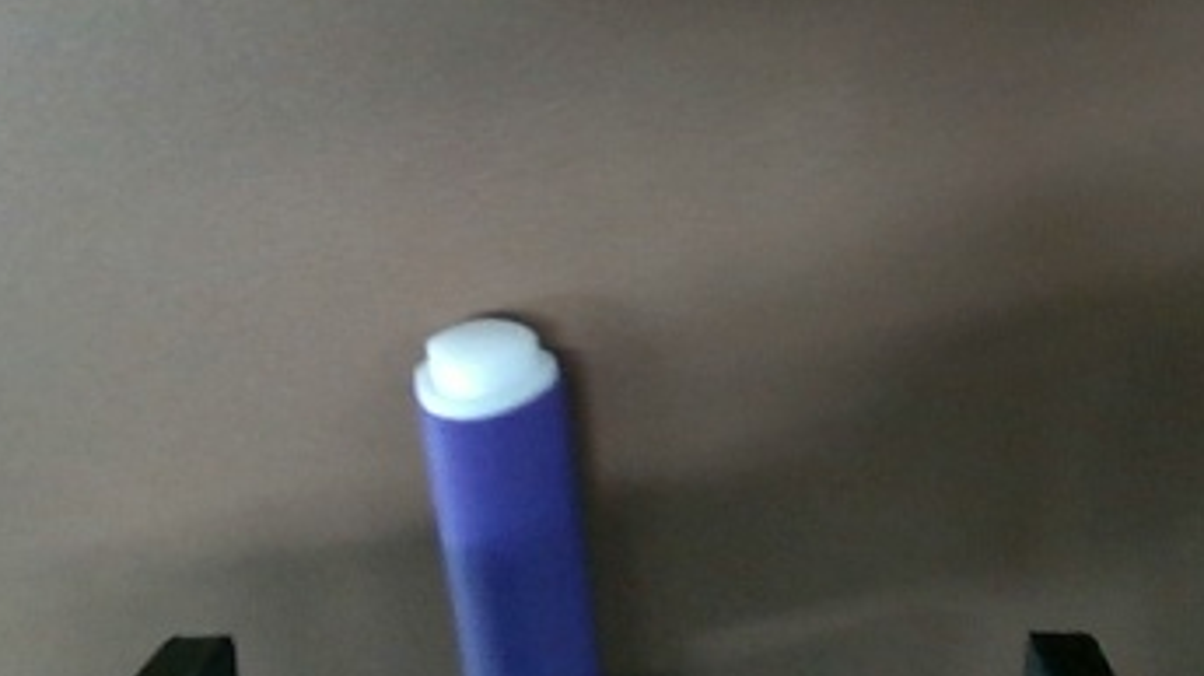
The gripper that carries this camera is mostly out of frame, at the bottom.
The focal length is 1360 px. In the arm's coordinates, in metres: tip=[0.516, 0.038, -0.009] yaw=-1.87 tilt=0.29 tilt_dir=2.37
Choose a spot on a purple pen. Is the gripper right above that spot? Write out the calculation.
Purple pen: pixel (491, 401)
Where the gripper would land: (632, 668)
Error right in the image ≈ -0.011 m
Error up in the image ≈ 0.043 m
Image right, in the arm's axes = (cos(yaw), sin(yaw)) = (cos(-1.87), sin(-1.87)) = (-0.295, -0.956)
Image up, in the arm's axes = (-sin(yaw), cos(yaw)) = (0.956, -0.295)
Move = error right * image right + error up * image up = -0.011 * (-0.295, -0.956) + 0.043 * (0.956, -0.295) = (0.044, -0.002) m
New position = tip + move = (0.516, 0.038) + (0.044, -0.002) = (0.560, 0.036) m
Distance to move = sqrt(0.044^2 + (-0.002)^2) = 0.044 m
Lined up (within 0.02 m)? 0.044 >= 0.02, so no
